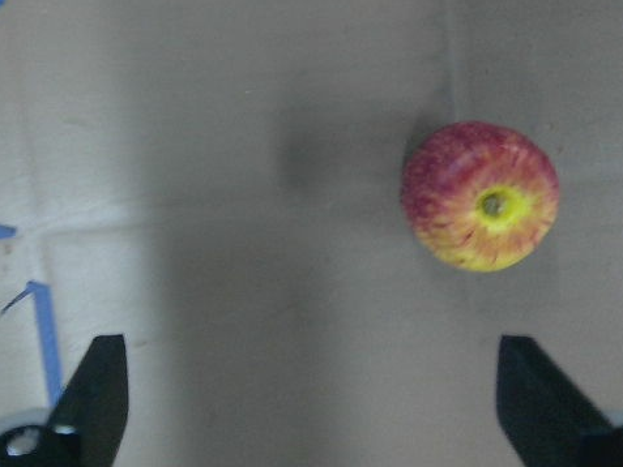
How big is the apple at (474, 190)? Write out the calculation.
Physical span ≈ 7.0 cm
Opposite edges: (422, 142), (536, 246)
Apparent span = √((536 - 422)² + (246 - 142)²) = 154 px
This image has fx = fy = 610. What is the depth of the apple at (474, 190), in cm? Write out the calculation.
Distance from the camera = focal length · physical span / apparent span = 610 · 7.0 / 154 = 27.7 cm
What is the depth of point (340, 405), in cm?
35.0
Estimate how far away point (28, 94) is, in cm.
32.1
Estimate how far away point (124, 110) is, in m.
0.324
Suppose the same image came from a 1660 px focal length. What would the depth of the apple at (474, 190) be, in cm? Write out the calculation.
Distance from the camera = focal length · physical span / apparent span = 1660 · 7.0 / 154 = 75.5 cm
